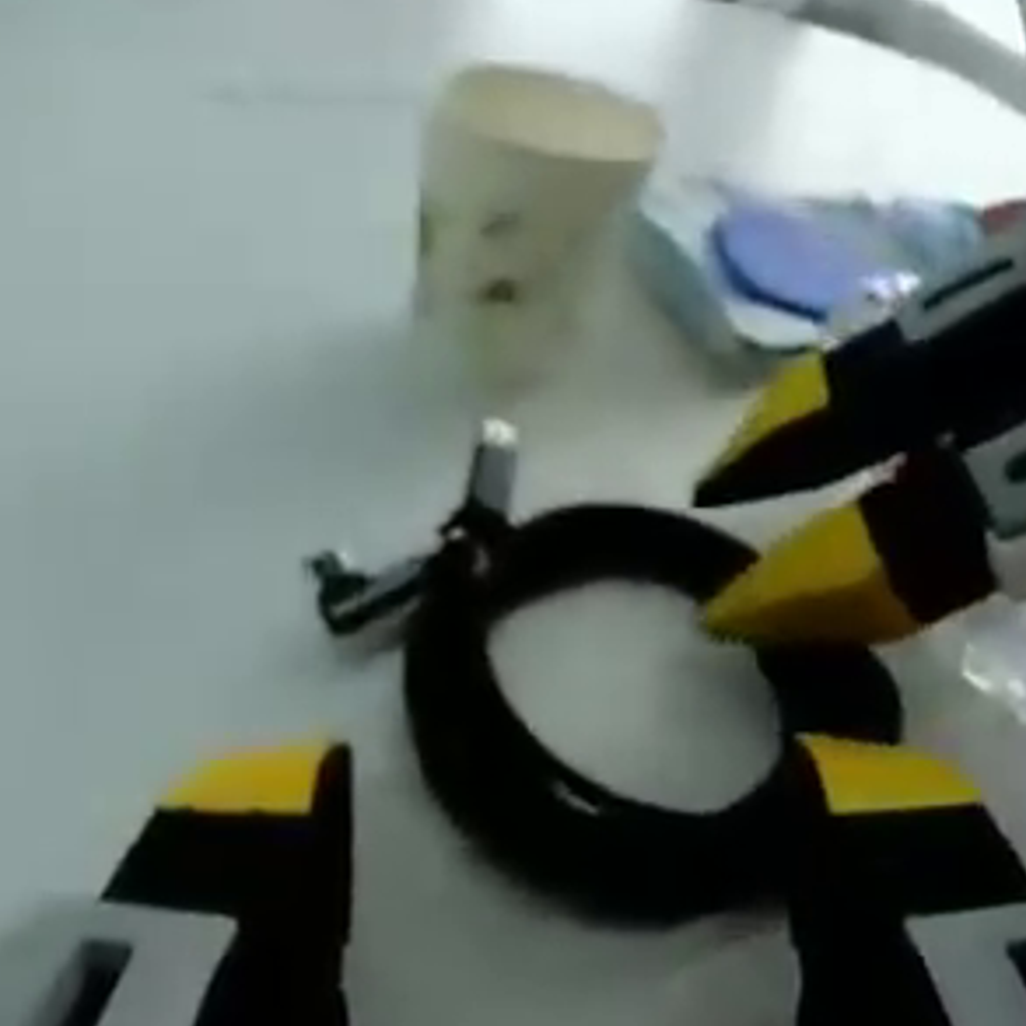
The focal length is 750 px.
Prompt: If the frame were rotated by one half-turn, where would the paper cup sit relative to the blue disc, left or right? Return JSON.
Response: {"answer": "right"}

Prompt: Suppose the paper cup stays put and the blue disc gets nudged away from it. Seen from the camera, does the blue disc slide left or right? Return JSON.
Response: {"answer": "right"}

